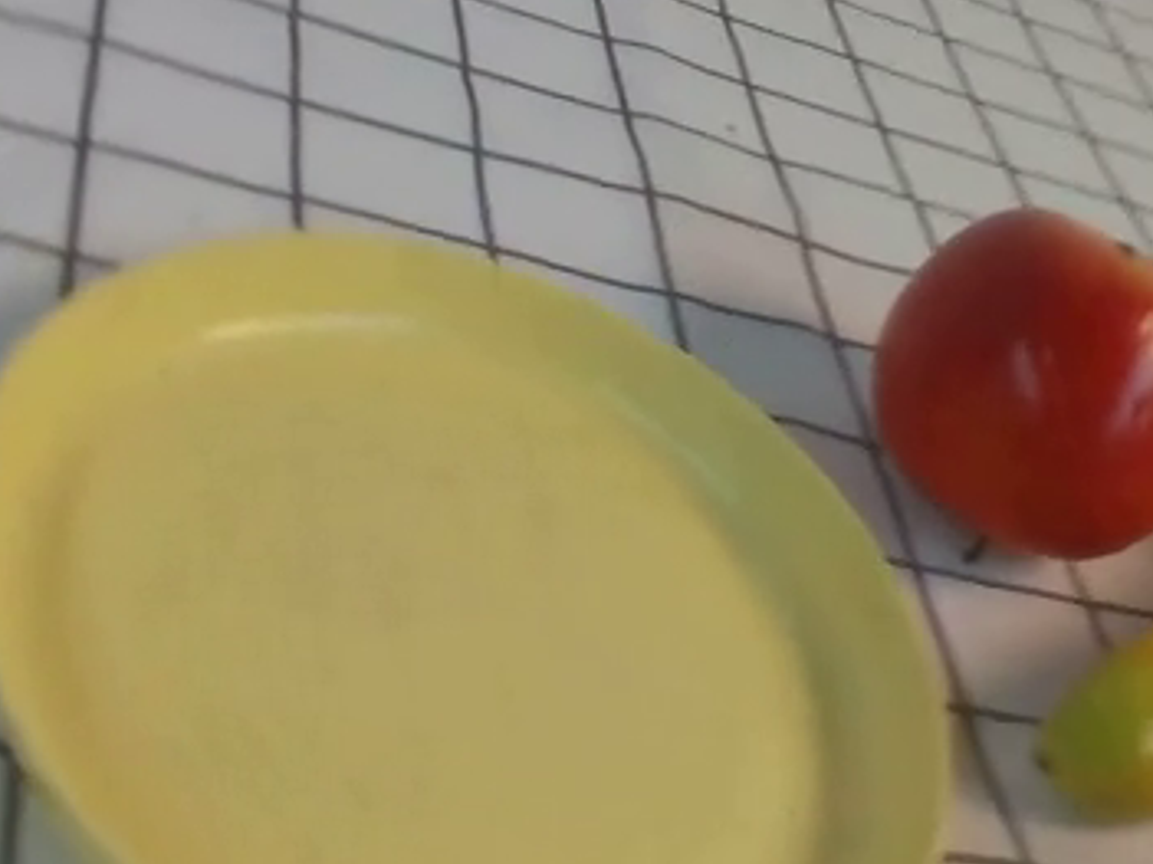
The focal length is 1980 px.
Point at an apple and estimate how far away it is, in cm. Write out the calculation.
Location: (1046, 366)
Edge pixels: (976, 531), (1120, 243)
Span in the image = √((1120 - 976)² + (531 - 243)²) = 322 px
Actual span ≈ 7.0 cm
Depth = focal length · actual span / span in the image = 1980 · 7.0 / 322 = 43.0 cm
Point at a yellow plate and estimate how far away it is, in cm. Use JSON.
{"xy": [399, 592], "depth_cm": 36.0}
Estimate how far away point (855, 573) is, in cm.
39.7
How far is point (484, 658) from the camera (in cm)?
35.5
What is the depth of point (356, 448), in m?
0.387
